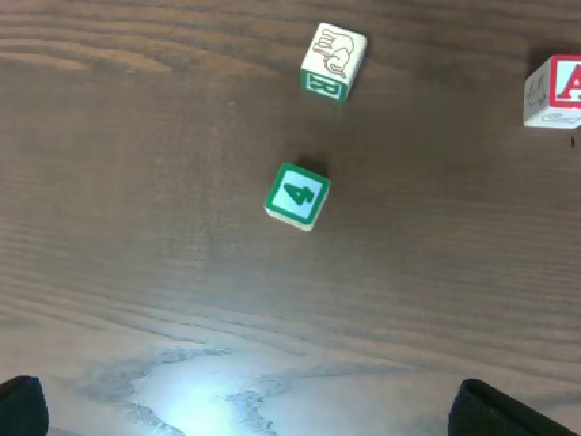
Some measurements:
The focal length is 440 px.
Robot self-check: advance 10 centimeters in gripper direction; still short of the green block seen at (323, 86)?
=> yes
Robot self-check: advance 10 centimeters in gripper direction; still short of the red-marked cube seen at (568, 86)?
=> yes
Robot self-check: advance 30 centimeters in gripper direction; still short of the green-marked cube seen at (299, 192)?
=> no
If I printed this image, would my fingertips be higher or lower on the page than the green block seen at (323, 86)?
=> lower
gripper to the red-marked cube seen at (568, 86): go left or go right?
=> right
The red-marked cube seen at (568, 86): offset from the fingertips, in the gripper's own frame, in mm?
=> right: 176 millimeters / up: 45 millimeters / forward: 180 millimeters
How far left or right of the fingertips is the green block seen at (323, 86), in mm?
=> right: 49 millimeters
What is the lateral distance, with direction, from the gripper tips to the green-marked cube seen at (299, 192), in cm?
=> right: 3.2 centimeters
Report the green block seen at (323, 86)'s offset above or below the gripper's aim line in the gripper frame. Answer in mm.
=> up: 41 millimeters
